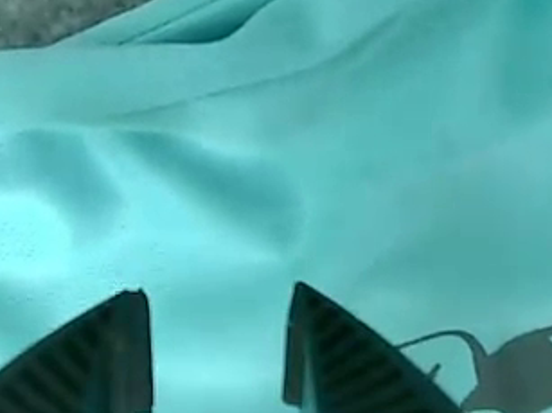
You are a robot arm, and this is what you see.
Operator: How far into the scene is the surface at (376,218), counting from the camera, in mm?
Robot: Around 151 mm.
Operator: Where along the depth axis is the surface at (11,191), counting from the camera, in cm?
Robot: Close to 13.1 cm.
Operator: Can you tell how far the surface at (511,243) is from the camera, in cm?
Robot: Approximately 16.3 cm.
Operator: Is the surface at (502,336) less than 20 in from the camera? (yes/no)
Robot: Yes
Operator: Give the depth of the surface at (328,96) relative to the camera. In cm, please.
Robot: The depth is 13.7 cm.
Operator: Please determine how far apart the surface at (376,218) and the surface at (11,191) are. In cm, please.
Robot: My estimate is 6.5 cm.
